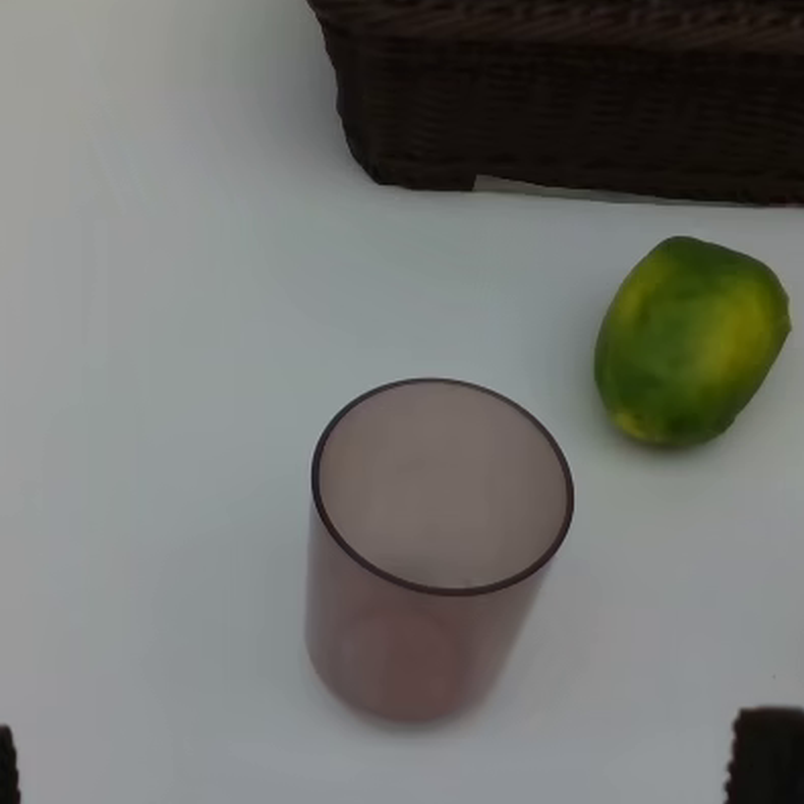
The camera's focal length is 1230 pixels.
Prompt: How far forward, along the gripper's axis, is the translucent mauve cup at (436, 548) from the tips of the jaws?
Response: 24.1 centimetres.

Prompt: Up-down offset from the TCP line to the dark basket at (636, 100), per the wrist camera?
Response: 1.3 centimetres up.

Prompt: The gripper needs to line up with the dark basket at (636, 100); what side-to-side move does that take?
Response: 11.5 centimetres right.

Prompt: Could you estimate how far the green fruit at (691, 340) is from the fingertips of the gripper?
Response: 33.3 centimetres.

Prompt: hand lined up w/ the translucent mauve cup at (436, 548) to within 5 centimetres? True or false?
Response: False.

